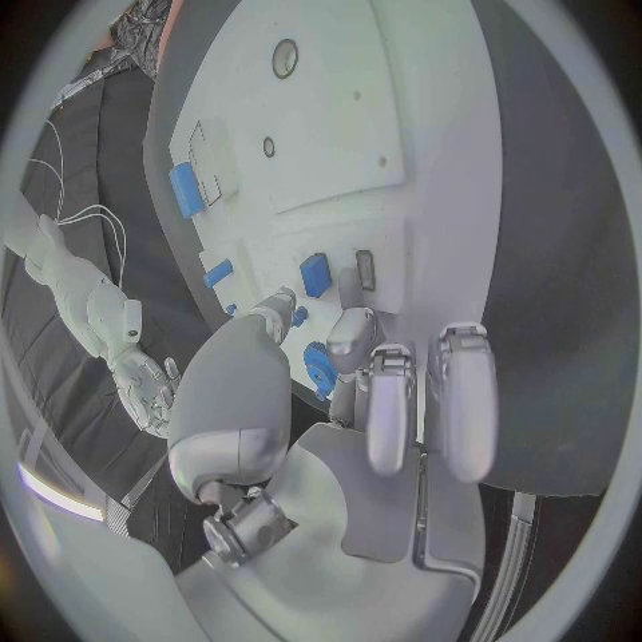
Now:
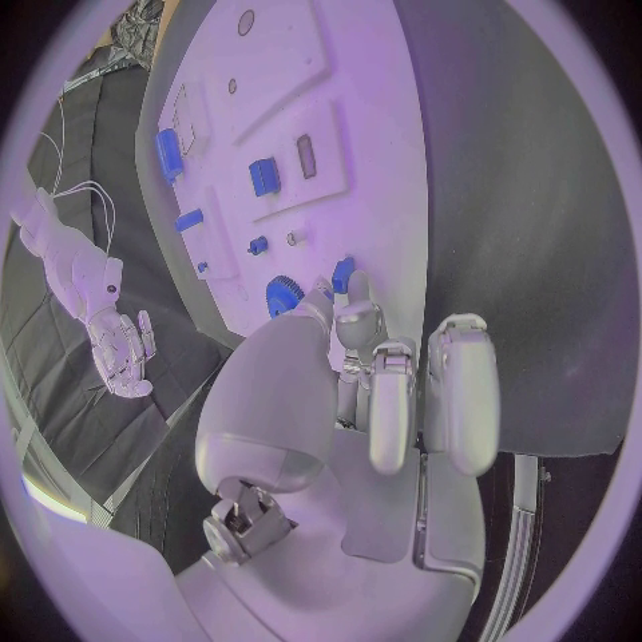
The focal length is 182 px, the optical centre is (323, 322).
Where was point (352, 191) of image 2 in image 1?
[407, 309]
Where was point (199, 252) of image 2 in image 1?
[228, 296]
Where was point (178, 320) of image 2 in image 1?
[193, 323]
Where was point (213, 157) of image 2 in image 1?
[243, 212]
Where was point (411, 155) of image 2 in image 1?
[470, 299]
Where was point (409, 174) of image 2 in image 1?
[464, 313]
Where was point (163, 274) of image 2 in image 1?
[177, 279]
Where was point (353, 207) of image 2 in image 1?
[405, 321]
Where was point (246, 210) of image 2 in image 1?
[286, 281]
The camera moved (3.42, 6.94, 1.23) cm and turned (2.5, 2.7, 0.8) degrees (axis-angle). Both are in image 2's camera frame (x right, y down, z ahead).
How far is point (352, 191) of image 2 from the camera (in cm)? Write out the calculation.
Match in image 1: (407, 309)
Lens distortion: too large to triangulate
Estimated depth: about 11.3 cm
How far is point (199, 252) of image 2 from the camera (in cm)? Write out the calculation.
Match in image 1: (228, 296)
Lens distortion: too large to triangulate
Estimated depth: about 25.4 cm
